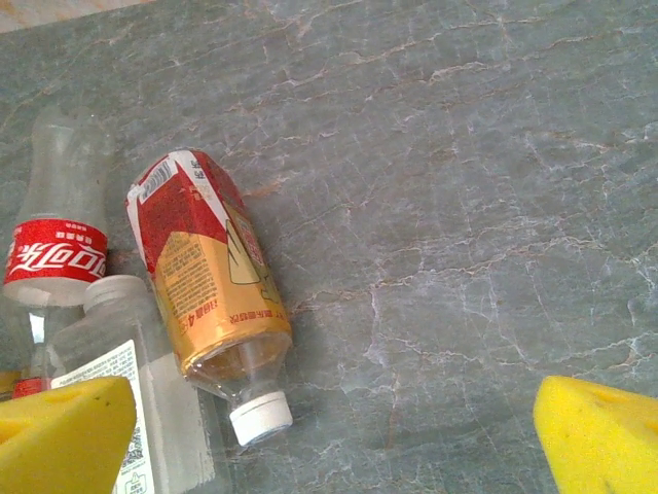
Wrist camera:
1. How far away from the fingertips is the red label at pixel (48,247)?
approx. 272 millimeters
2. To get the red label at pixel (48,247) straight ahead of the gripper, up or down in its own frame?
down
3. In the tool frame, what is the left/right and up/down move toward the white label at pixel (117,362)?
left by 126 millimeters, down by 91 millimeters
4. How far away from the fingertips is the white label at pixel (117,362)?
approx. 190 millimeters
